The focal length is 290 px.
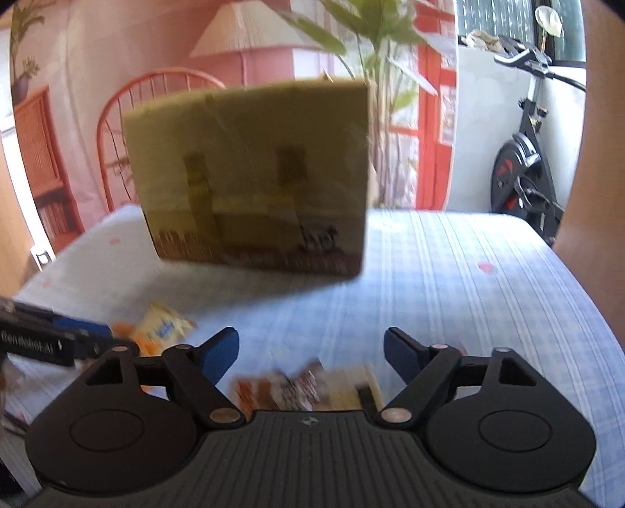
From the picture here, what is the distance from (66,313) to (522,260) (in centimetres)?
64.9

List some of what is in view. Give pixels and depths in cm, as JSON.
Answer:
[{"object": "brown wrapped snack", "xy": [289, 390], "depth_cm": 19.9}]

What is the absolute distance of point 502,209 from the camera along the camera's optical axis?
1.180 meters

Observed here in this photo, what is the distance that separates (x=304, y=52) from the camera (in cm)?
49.8

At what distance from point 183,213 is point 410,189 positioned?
1.747 feet

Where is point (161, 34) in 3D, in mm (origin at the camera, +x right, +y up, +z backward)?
(-321, 488, -430)

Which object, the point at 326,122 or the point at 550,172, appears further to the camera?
the point at 550,172

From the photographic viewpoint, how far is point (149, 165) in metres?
0.303

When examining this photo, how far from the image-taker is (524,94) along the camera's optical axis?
1.072 meters

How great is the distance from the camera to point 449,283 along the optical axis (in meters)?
0.314

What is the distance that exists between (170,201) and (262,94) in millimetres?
177

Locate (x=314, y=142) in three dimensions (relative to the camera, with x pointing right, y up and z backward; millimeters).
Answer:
(4, 108, -254)

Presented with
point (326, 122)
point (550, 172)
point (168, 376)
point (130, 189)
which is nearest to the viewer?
point (168, 376)

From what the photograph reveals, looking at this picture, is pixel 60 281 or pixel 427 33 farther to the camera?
pixel 427 33

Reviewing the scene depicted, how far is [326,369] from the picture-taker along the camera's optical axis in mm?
234

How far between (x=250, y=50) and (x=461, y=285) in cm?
58.0

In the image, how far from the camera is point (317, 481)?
0.038 metres

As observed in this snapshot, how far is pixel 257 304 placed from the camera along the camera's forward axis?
0.307 metres
